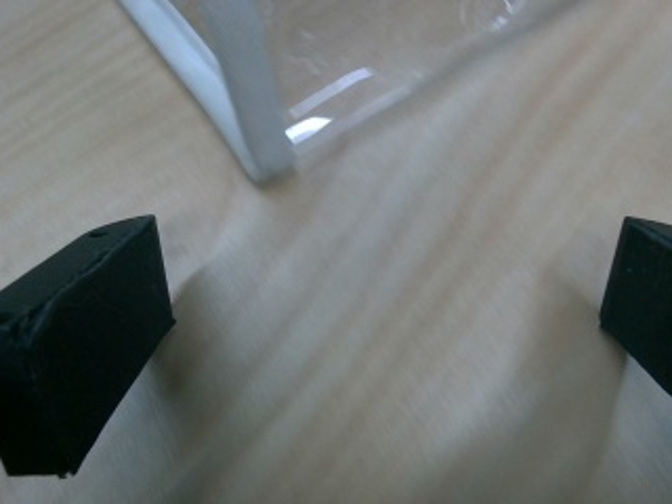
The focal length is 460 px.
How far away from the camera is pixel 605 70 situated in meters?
0.12

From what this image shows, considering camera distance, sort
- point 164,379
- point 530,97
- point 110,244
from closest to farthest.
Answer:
point 110,244, point 164,379, point 530,97

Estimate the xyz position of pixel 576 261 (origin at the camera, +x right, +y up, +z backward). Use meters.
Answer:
(0.054, -0.002, -0.099)

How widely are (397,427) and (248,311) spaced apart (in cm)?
3.9

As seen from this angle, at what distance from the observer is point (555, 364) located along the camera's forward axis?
9.2cm

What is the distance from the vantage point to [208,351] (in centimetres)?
9.6

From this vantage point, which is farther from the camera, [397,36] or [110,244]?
[397,36]

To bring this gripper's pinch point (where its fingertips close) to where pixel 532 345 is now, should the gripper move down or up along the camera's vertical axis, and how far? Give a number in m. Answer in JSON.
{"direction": "down", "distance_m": 0.024}

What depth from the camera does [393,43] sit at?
122 mm

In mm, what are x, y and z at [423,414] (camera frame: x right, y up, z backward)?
(17, -32, -89)

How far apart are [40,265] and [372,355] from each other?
0.06 metres

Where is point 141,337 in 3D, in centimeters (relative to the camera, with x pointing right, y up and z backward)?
(-3.3, -1.4, -7.8)

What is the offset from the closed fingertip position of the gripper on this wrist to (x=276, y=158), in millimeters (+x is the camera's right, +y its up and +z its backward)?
(-24, 18, -4)

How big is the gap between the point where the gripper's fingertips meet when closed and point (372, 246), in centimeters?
0.6

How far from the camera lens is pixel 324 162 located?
0.364 feet

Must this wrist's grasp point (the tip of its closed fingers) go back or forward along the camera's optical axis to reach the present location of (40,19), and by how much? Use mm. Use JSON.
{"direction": "forward", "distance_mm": 20}

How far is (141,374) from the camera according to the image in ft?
0.31

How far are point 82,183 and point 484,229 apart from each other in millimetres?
95

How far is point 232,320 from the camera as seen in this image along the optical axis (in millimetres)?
98

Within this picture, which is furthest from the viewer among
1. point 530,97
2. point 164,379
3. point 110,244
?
point 530,97

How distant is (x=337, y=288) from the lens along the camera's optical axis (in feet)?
0.33

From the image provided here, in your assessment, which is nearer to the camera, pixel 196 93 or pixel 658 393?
pixel 658 393

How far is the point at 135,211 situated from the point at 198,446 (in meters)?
0.06

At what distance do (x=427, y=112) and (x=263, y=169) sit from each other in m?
0.04

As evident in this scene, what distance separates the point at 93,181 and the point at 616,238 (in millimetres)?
123

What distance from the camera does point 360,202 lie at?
0.11 metres
